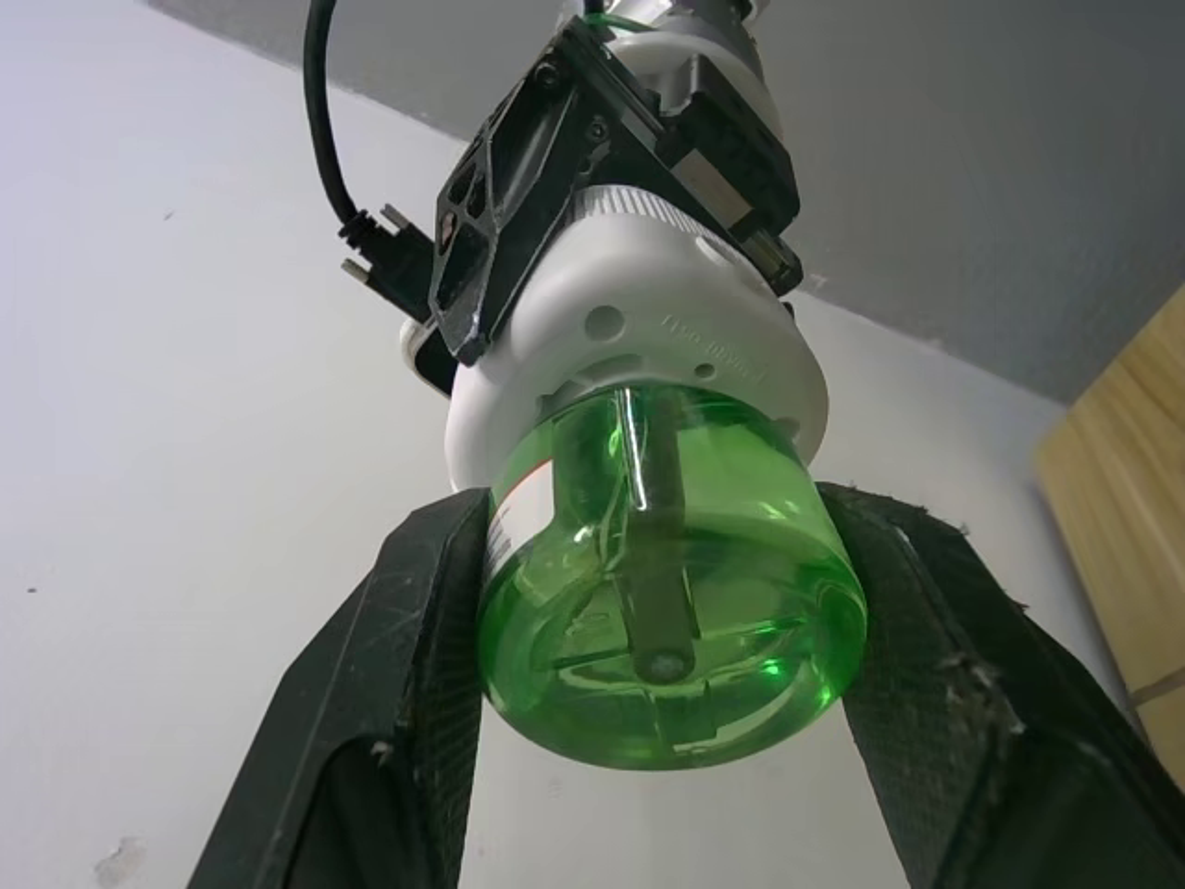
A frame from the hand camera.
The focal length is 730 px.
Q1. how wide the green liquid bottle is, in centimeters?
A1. 3.7 cm.

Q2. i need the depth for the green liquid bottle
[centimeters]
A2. 7.5 cm.

